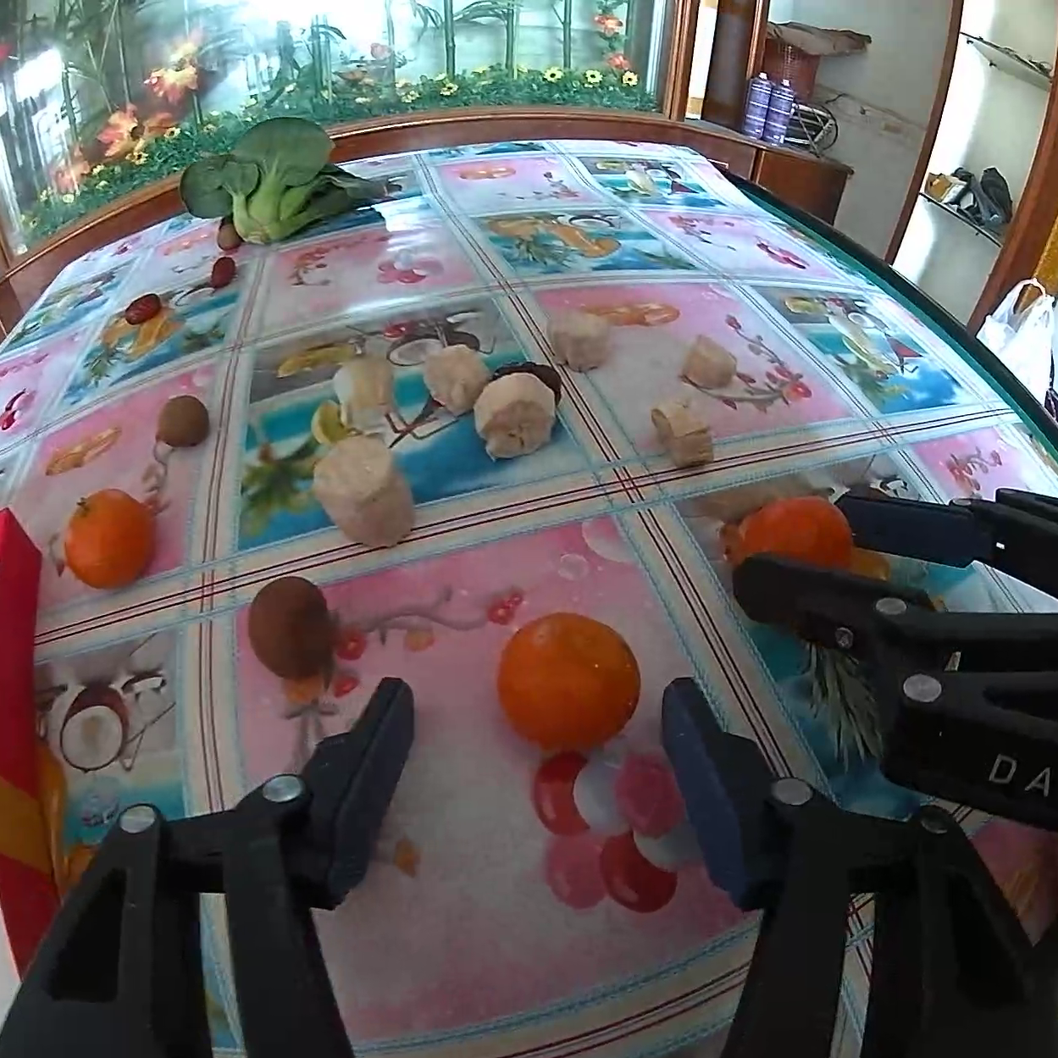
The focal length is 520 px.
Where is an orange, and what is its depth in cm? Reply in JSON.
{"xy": [568, 683], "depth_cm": 10.4}
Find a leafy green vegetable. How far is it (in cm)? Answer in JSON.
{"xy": [262, 183], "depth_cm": 27.1}
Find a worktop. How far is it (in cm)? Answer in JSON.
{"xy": [456, 916], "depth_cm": 9.6}
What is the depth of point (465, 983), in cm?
8.6
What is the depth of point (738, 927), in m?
0.094
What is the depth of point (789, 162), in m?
0.993
